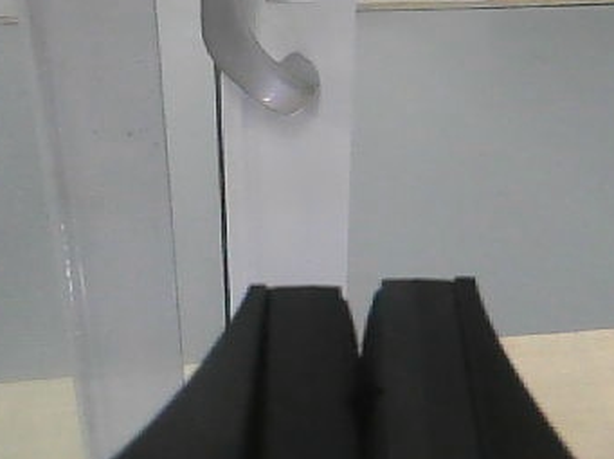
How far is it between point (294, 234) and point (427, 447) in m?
0.482

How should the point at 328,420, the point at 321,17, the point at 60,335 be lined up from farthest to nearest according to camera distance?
the point at 60,335 > the point at 321,17 > the point at 328,420

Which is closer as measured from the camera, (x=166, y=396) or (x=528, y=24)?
(x=166, y=396)

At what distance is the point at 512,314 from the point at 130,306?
3.429 feet

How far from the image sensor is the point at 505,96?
2.250 metres

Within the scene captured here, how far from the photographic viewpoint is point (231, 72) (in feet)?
1.511

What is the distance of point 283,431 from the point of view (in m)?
0.089

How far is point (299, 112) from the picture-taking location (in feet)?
1.704

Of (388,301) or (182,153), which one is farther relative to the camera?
(182,153)

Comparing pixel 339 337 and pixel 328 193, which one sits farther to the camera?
pixel 328 193

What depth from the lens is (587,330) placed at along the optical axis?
150.1 cm

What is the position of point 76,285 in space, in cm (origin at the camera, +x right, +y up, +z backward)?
(-14.9, -3.5, -60.0)

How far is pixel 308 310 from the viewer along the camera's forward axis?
10.8cm

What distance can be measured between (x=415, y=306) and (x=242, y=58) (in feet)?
1.204

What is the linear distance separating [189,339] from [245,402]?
1.864ft

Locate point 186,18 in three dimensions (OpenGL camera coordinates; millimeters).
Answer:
(-69, 119, -501)

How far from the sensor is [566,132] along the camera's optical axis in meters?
2.088

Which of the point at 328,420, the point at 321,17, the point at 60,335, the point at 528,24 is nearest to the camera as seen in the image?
the point at 328,420

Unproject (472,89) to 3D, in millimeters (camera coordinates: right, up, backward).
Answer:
(432, 365, -2293)

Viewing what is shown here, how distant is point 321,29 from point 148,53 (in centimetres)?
10.3

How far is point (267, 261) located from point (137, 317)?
0.108 m

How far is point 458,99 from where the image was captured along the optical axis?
7.353 ft

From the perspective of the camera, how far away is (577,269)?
1.652 m
